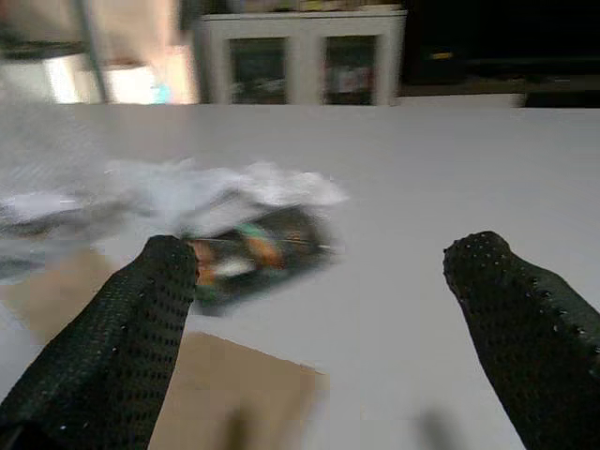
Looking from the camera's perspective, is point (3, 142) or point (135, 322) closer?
point (135, 322)

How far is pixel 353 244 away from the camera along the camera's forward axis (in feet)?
0.924

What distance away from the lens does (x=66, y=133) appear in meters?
0.276

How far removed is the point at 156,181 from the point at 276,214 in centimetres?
12.0

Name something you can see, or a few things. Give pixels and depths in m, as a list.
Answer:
- dark printed packet [258,249]: 0.233 m

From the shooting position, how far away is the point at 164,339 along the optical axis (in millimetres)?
78

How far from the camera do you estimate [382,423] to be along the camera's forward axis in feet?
0.521

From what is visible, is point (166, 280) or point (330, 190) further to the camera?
point (330, 190)

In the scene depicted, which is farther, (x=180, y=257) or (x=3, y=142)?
(x=3, y=142)

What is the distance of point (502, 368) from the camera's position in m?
0.077

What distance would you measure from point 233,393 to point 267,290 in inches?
3.09

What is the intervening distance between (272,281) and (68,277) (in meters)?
0.115

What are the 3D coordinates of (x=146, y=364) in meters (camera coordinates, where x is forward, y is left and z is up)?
(0.070, 0.028, -0.027)

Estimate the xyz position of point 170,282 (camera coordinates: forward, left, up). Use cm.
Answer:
(8.0, 2.7, -1.3)

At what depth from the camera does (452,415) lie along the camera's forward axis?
0.520ft

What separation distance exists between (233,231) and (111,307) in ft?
0.583

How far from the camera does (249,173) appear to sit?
14.38 inches

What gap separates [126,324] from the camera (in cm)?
6.3
